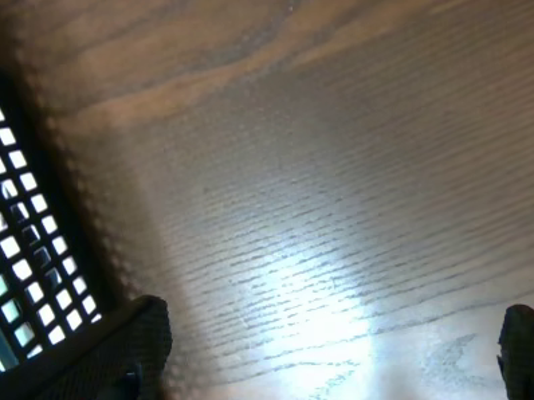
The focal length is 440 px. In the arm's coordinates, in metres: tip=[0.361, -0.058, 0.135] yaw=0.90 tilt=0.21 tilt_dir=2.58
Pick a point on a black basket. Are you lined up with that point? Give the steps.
Black basket: pixel (8, 289)
Where the gripper would land: (339, 181)
Error right in the picture ≈ -0.143 m
Error up in the picture ≈ -0.036 m
Picture right, in the arm's axes = (cos(yaw), sin(yaw)) = (cos(0.90), sin(0.90)) = (0.622, 0.783)
Picture up, in the arm's axes = (-sin(yaw), cos(yaw)) = (-0.783, 0.622)
Move = error right × picture right + error up × picture up = -0.143 × (0.622, 0.783) + (-0.036) × (-0.783, 0.622) = (-0.061, -0.134) m
Goal = tip + move = (0.361, -0.058) + (-0.061, -0.134) = (0.300, -0.192) m
Distance to move = √((-0.061)² + (-0.134)²) = 0.147 m
Lined up (within 0.02 m)? 0.147 ≥ 0.02, so no
